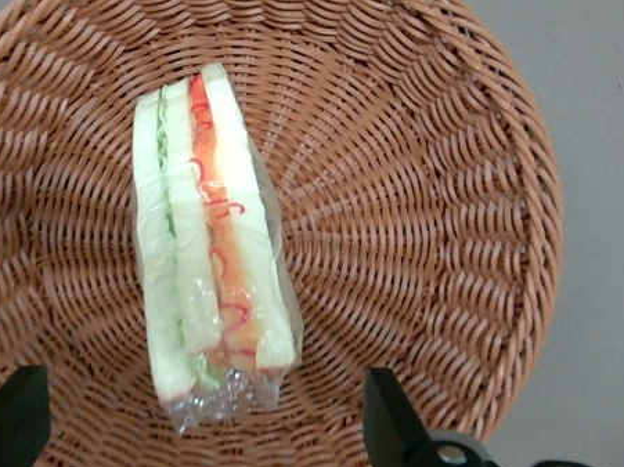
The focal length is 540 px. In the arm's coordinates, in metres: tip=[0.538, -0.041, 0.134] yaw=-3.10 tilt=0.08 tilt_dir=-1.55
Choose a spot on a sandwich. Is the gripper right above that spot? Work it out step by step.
Sandwich: pixel (206, 245)
Where the gripper would land: (211, 368)
Offset right in the image ≈ -0.002 m
Offset up in the image ≈ 0.036 m
Image right, in the arm's axes = (cos(yaw), sin(yaw)) = (cos(-3.10), sin(-3.10)) = (-0.999, -0.042)
Image up, in the arm's axes = (-sin(yaw), cos(yaw)) = (0.042, -0.999)
Move = offset right × image right + offset up × image up = -0.002 × (-0.999, -0.042) + 0.036 × (0.042, -0.999) = (0.004, -0.036) m
Goal = tip + move = (0.538, -0.041) + (0.004, -0.036) = (0.542, -0.077) m
Distance to move = √(0.004² + (-0.036)²) = 0.036 m
Lined up (within 0.02 m)? 0.036 ≥ 0.02, so no
